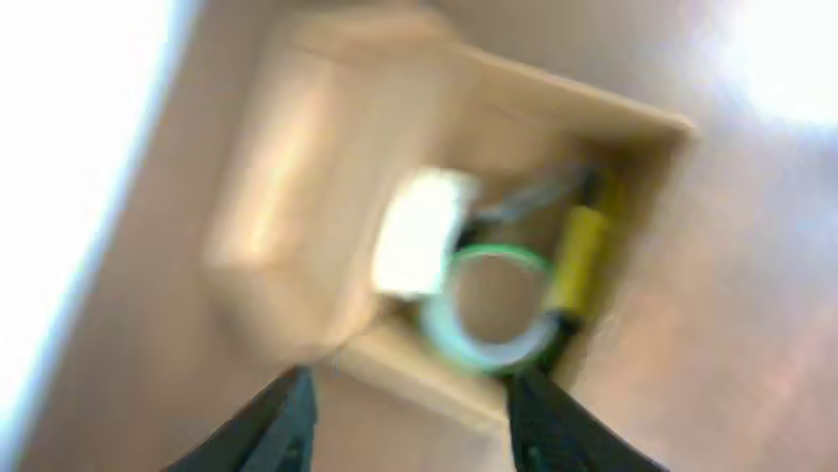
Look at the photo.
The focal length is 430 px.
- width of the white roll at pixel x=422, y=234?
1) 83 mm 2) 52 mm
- 2
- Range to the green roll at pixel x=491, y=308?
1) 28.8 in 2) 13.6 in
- 2
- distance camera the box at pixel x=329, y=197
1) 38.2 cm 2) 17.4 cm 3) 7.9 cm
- 1
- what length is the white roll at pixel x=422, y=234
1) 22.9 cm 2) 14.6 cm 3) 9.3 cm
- 3
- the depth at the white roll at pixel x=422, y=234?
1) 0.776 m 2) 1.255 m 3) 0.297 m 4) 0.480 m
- 3
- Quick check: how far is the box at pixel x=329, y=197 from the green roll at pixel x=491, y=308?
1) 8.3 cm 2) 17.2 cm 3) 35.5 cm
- 2
